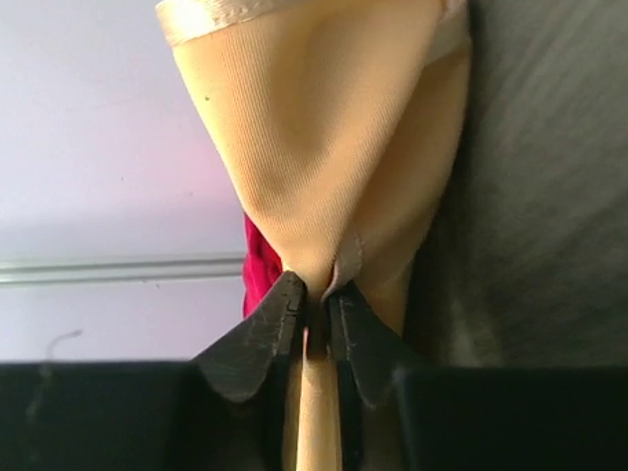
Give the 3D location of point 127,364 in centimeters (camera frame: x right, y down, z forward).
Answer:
(-1.3, 0.9, 3.7)

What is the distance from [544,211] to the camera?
0.107 metres

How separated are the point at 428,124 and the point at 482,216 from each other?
2.7 centimetres

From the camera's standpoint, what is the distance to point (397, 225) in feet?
0.442

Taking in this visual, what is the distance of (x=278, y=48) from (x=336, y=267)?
0.052 metres

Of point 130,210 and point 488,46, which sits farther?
point 130,210

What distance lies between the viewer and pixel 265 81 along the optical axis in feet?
0.370

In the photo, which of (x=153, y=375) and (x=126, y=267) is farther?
(x=126, y=267)

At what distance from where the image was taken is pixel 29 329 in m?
0.740

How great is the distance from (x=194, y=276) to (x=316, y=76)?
2.294ft

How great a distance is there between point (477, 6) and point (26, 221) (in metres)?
0.619

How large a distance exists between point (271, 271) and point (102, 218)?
286 millimetres

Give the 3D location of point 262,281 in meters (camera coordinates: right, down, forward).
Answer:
(-0.043, 0.038, 0.456)

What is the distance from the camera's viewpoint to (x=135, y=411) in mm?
35

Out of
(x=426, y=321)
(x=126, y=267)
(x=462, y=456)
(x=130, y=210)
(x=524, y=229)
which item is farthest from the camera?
(x=126, y=267)

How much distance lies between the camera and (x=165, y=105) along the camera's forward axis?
17.15 inches

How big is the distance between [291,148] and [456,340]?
75 millimetres

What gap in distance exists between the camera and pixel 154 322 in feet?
2.504

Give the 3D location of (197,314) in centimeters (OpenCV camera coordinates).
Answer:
(-16.5, 11.2, 77.3)

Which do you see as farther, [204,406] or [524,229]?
[524,229]

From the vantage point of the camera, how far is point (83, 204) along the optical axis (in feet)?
1.963

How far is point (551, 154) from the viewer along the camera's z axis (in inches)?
4.06

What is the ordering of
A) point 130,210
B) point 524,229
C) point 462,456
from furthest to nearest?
point 130,210 → point 524,229 → point 462,456
